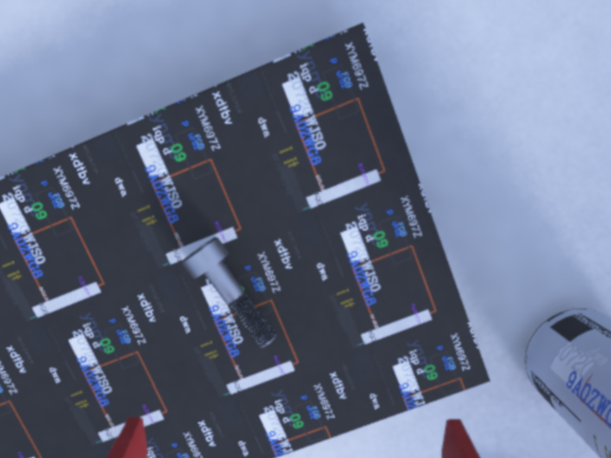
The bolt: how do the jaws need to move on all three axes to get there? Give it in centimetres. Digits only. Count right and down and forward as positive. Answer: -2.9, -1.5, +7.2
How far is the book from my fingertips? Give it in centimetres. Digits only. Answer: 11.6
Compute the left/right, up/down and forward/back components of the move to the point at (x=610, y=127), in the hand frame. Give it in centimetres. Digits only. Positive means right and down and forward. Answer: +15.2, -7.3, +12.8
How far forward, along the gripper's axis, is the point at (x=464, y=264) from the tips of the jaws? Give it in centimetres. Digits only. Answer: 11.5
